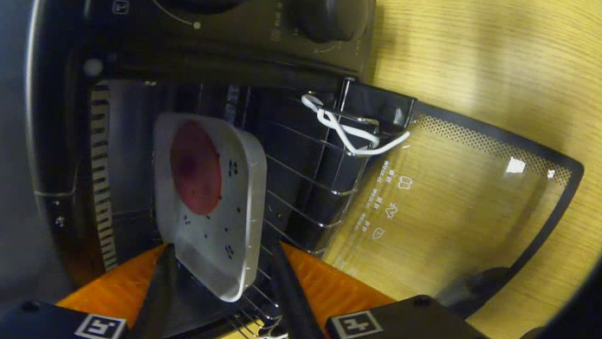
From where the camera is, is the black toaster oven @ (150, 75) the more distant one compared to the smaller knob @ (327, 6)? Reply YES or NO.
NO.
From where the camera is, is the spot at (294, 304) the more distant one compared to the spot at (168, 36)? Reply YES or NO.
YES.
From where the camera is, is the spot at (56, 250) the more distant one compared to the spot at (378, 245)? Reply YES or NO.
NO.
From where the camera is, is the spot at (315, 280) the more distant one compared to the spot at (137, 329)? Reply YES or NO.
YES.
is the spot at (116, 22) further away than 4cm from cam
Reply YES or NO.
YES.
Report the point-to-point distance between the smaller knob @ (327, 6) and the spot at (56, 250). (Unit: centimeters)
16.3
